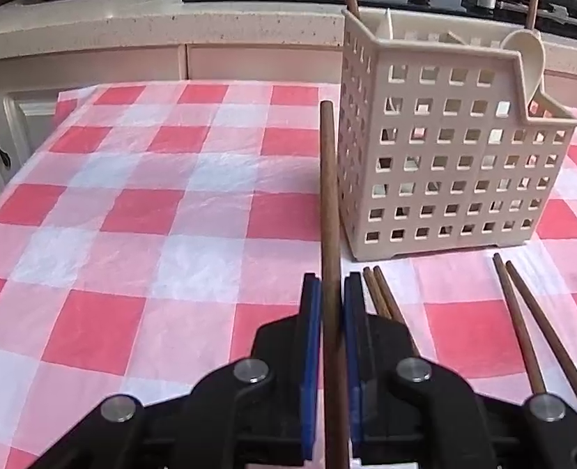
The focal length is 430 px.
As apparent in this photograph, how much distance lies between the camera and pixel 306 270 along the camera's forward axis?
279mm

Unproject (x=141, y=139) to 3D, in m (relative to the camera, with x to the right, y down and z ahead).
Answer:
(-0.150, -0.093, 0.412)

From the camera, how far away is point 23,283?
259 millimetres

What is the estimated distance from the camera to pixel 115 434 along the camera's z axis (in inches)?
2.53

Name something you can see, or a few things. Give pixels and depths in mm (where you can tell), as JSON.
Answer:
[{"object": "brown chopstick", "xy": [327, 197]}, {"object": "white spoon", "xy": [527, 47]}, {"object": "red-and-white checked cloth", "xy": [166, 224], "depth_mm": 311}, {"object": "white slotted basket", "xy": [445, 155], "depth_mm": 232}]

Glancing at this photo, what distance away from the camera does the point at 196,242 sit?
0.297 metres

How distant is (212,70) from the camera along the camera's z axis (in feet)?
1.724

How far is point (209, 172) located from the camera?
36.6 cm

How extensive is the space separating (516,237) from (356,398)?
0.855ft

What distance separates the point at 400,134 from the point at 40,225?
277mm

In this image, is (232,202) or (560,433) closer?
(560,433)

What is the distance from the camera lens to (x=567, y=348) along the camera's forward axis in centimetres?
21.9

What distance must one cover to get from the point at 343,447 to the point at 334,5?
20.86 inches

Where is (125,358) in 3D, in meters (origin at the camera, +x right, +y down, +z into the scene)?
(-0.092, 0.071, 0.223)

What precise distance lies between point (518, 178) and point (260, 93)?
342mm

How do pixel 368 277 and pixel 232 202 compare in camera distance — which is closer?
pixel 368 277

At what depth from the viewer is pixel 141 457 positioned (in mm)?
66

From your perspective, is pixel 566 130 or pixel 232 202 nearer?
pixel 566 130
